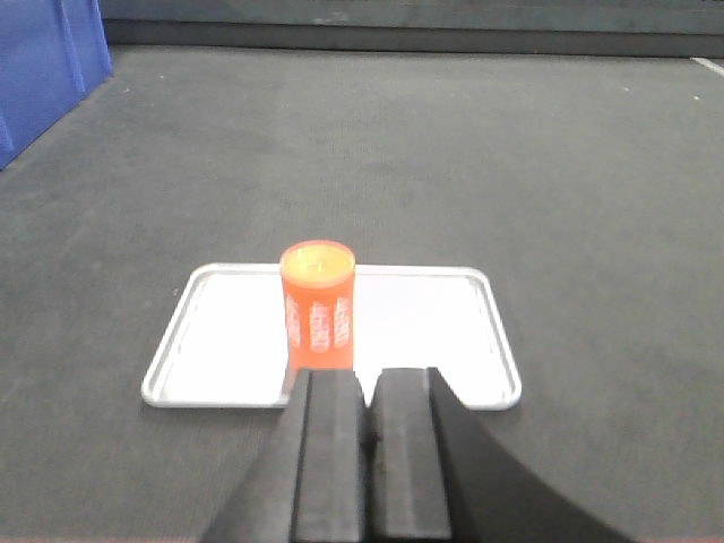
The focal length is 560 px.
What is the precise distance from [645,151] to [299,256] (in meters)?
0.514

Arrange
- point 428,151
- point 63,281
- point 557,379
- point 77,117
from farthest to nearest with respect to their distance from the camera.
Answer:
point 77,117 > point 428,151 > point 63,281 > point 557,379

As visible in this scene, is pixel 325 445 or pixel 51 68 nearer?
pixel 325 445

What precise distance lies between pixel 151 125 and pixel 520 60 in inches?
24.20

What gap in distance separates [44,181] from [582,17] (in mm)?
851

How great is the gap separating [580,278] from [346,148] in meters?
0.320

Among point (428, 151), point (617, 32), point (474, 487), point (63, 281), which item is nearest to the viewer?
point (474, 487)

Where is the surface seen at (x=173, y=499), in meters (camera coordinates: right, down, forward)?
(-0.102, 0.132, 0.302)

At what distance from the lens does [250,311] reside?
0.423 metres

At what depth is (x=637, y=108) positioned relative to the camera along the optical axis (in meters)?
0.787

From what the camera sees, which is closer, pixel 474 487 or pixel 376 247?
pixel 474 487

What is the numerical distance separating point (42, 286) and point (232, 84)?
0.483m

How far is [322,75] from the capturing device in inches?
34.68

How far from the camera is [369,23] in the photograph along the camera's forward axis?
95.9cm

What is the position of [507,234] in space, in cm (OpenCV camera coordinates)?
(13.4, -1.8, 52.1)

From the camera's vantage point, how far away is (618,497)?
308 mm

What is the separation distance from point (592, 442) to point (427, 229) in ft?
0.809

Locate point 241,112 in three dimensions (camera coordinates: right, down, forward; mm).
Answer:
(-163, -189, 752)

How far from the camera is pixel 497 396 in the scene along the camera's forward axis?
1.182 ft

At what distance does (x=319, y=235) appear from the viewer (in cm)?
51.4

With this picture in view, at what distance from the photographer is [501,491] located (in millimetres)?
76

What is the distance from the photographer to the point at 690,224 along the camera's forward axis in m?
0.540

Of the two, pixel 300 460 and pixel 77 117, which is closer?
pixel 300 460
